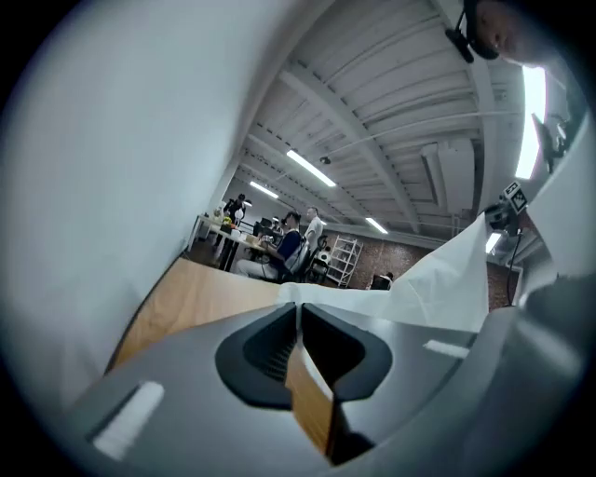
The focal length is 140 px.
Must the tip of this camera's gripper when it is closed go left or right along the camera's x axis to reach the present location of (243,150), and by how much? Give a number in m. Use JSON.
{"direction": "left", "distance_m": 1.605}

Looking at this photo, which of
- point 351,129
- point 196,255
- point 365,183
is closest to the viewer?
point 351,129

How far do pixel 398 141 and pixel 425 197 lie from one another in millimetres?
1717

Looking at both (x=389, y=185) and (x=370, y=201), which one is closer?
(x=389, y=185)

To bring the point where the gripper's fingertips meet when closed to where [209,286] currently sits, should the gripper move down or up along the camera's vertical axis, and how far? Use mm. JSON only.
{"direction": "down", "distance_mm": 104}

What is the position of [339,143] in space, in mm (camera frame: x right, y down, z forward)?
(837, -1776, 2354)

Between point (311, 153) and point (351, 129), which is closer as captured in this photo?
point (351, 129)

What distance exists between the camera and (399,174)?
2.346 metres

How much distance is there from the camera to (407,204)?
9.361ft

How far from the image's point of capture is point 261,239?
1.880 metres

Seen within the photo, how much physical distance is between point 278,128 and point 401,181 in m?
2.833

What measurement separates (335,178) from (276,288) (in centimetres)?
377.0

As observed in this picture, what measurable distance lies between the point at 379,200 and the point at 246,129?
3.834 m

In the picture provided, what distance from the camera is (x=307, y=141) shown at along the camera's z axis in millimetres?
2629

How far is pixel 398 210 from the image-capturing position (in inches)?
143.97

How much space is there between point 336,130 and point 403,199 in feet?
6.944

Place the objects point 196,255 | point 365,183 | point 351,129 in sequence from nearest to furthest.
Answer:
point 351,129 → point 196,255 → point 365,183

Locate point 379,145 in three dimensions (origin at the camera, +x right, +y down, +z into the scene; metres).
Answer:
(1.427, -1.549, 1.950)

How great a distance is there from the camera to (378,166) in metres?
2.069

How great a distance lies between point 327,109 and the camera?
4.696 ft

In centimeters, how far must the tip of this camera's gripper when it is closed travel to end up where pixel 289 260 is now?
160.1

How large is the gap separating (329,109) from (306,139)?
1250mm

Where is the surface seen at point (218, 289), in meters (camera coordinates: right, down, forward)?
(-0.245, 0.168, 0.398)

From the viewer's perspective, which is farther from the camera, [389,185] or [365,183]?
[365,183]

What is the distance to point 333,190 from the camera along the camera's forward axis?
3937mm

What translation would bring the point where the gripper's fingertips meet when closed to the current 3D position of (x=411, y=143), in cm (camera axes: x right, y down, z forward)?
(175.1, -148.1, 143.9)

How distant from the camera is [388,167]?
85.79 inches
